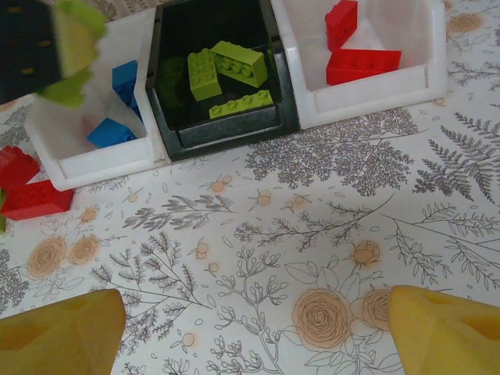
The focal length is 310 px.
forward gap from fingertips along the tool axis to the blue lego seen at (x=123, y=73): 0.316 m
gripper advance needed to reach the green lego seen at (x=244, y=64): 0.281 m
in-plane offset from the gripper's centerline to the red lego seen at (x=348, y=66): 0.092 m right / 0.054 m up
sideways offset of the blue lego seen at (x=123, y=73) from fingertips: 0.152 m left
gripper aim correction toward the green lego seen at (x=244, y=64): 0.008 m left / 0.053 m up
